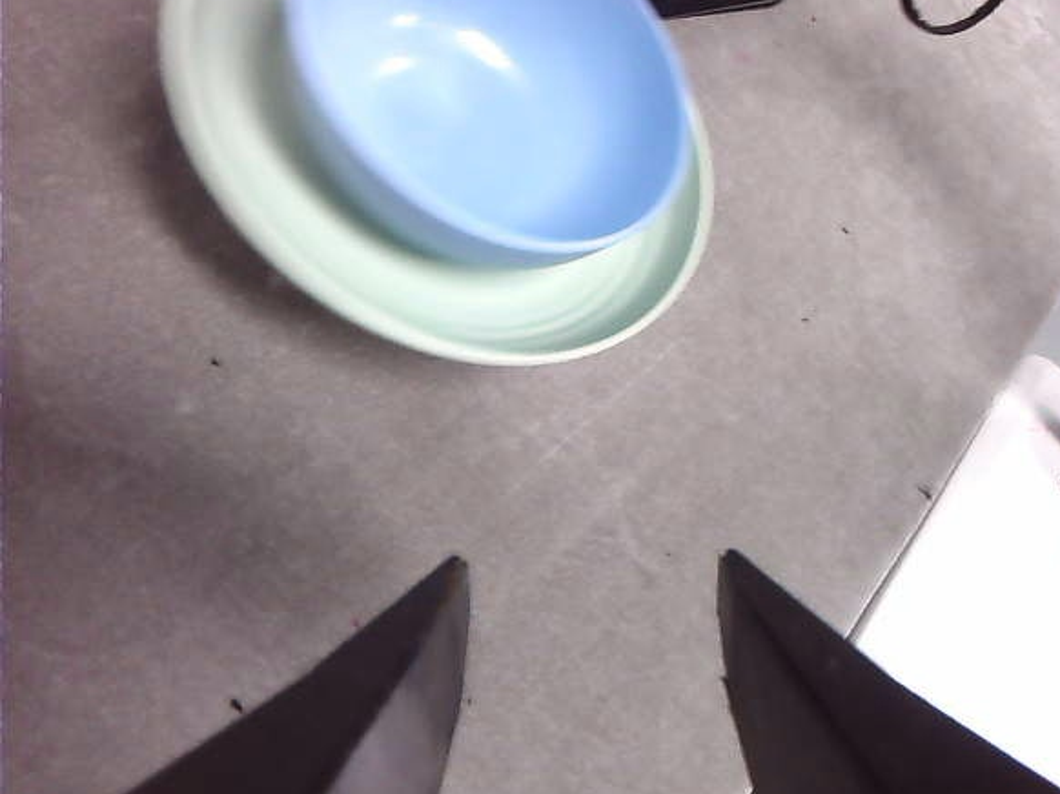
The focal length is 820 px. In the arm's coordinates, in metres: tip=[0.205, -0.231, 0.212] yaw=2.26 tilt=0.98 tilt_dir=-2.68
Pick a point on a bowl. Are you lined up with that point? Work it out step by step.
Bowl: pixel (483, 90)
Spot straight below the gripper: (413, 770)
Error right in the image: about -0.010 m (measured in the arm's xy plane; from this camera angle, the point appears right of the landing spot)
Error up in the image: about 0.263 m
Image right, in the arm's axes = (cos(yaw), sin(yaw)) = (cos(2.26), sin(2.26)) = (-0.636, 0.772)
Image up, in the arm's axes = (-sin(yaw), cos(yaw)) = (-0.772, -0.636)
Move = error right * image right + error up * image up = -0.010 * (-0.636, 0.772) + 0.263 * (-0.772, -0.636) = (-0.197, -0.175) m
New position = tip + move = (0.205, -0.231) + (-0.197, -0.175) = (0.008, -0.406) m
Distance to move = sqrt((-0.197)^2 + (-0.175)^2) = 0.264 m
Lined up (within 0.02 m)? 0.264 >= 0.02, so no
